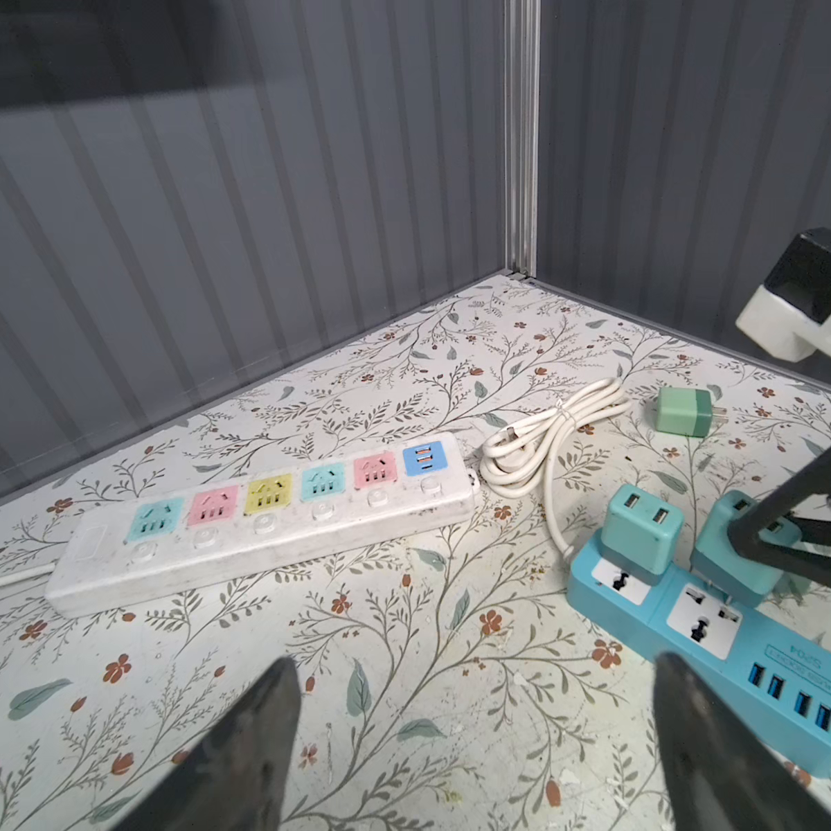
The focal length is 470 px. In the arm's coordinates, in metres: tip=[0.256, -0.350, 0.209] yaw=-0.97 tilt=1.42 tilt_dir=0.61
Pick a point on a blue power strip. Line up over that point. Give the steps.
Blue power strip: pixel (802, 691)
Going straight down, the gripper lands: below the image
Error right in the image ~ 0.164 m
Error up in the image ~ 0.071 m
Image right, in the arm's axes = (cos(yaw), sin(yaw)) = (cos(-0.97), sin(-0.97)) = (0.565, -0.825)
Image up, in the arm's axes = (-sin(yaw), cos(yaw)) = (0.825, 0.565)
Move = error right * image right + error up * image up = 0.164 * (0.565, -0.825) + 0.071 * (0.825, 0.565) = (0.151, -0.095) m
New position = tip + move = (0.256, -0.350) + (0.151, -0.095) = (0.407, -0.445) m
Distance to move = sqrt(0.151**2 + (-0.095)**2) = 0.178 m
Lined up before the move (within 0.02 m)? 0.178 >= 0.02, so no
